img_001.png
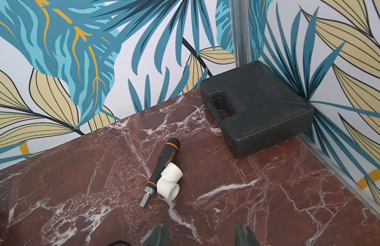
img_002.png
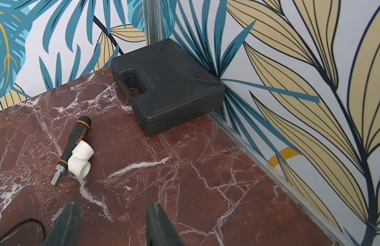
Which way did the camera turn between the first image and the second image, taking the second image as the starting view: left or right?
Left

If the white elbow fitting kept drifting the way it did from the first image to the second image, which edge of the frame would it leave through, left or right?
Left

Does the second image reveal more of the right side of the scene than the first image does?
Yes

